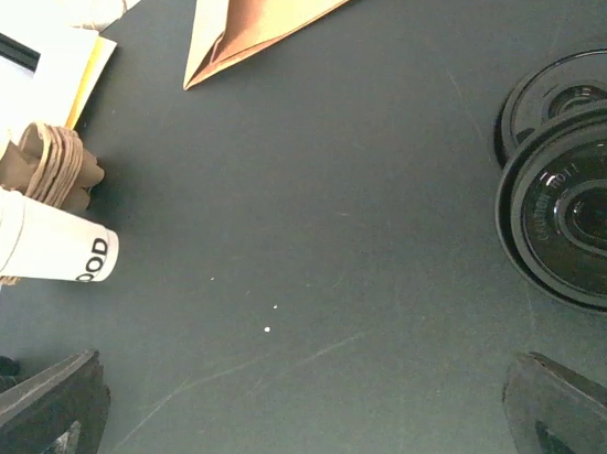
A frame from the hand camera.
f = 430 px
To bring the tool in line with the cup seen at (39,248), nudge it left.
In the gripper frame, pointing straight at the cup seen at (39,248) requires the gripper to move down.
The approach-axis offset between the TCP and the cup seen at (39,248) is 28.7 centimeters.
